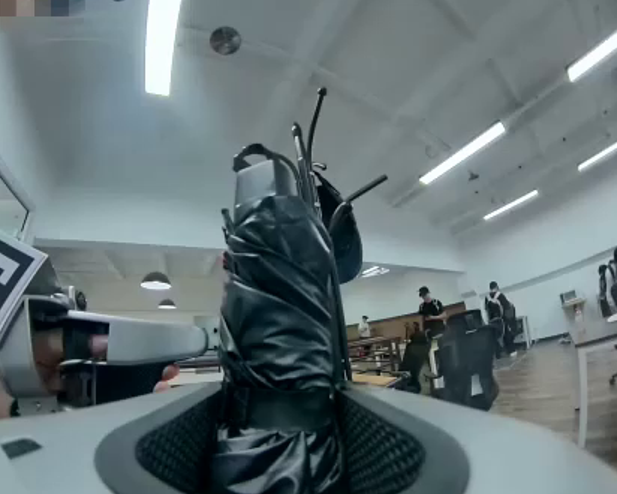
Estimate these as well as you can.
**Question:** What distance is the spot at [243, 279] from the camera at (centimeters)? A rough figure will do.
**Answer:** 10 cm

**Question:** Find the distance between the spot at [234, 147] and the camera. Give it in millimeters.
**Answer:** 2617 mm

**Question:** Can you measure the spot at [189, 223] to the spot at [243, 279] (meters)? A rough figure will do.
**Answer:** 2.58 m

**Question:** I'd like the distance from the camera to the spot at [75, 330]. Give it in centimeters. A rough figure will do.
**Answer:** 9 cm

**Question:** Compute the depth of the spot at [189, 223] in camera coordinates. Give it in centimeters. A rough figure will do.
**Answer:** 231 cm

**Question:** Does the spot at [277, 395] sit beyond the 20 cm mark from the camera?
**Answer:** no

